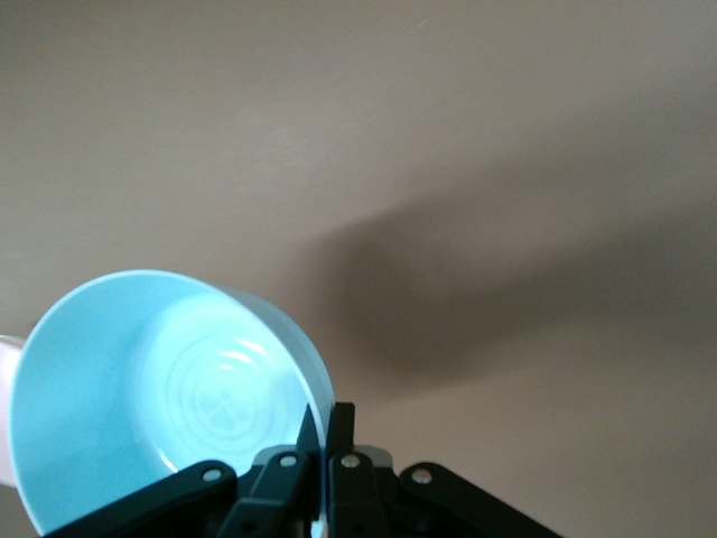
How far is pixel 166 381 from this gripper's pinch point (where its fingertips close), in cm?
7.1

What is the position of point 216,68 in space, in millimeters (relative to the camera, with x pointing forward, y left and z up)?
(264, 89, 124)

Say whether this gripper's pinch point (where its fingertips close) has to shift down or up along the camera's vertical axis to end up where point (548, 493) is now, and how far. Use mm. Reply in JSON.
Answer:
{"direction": "down", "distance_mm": 96}

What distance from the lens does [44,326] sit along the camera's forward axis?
140 millimetres

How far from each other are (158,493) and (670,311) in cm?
28.1

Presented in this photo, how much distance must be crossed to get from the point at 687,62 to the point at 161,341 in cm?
28.7

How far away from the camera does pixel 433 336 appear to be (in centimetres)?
28.4

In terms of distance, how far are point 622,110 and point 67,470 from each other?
0.304m

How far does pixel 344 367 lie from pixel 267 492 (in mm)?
203

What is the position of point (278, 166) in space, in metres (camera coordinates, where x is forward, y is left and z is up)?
(0.273, 0.052, 0.066)

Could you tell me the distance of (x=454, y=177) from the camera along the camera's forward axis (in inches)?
10.14

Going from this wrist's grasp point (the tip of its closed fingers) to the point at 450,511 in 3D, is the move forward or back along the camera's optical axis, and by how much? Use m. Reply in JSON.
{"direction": "back", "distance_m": 0.068}

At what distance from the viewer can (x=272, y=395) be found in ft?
0.579

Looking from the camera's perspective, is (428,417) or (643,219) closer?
(643,219)

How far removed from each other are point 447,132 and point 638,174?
108 millimetres

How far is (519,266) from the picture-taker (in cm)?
26.4

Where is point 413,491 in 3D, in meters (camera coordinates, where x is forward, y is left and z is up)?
(0.104, -0.013, -0.053)

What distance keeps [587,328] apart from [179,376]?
0.233 meters

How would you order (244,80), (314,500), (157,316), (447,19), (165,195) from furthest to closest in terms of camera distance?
1. (165,195)
2. (244,80)
3. (447,19)
4. (157,316)
5. (314,500)

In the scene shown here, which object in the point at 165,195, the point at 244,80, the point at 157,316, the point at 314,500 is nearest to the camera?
the point at 314,500

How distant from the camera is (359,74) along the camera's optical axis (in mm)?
252

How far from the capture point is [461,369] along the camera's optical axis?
0.942ft

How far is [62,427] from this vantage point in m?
0.154

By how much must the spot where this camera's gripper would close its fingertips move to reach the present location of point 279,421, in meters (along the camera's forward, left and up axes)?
(0.013, 0.023, -0.002)

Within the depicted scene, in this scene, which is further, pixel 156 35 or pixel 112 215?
pixel 112 215

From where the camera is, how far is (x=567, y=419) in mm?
284

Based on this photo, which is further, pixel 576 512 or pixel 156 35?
pixel 576 512
